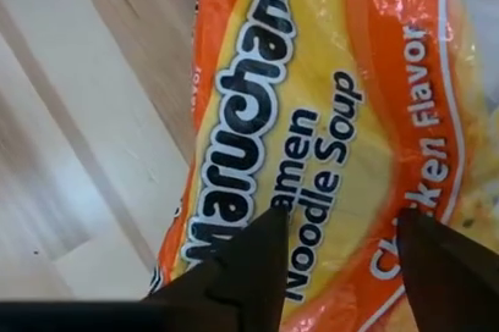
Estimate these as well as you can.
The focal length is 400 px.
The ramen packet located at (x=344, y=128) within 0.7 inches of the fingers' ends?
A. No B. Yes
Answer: A
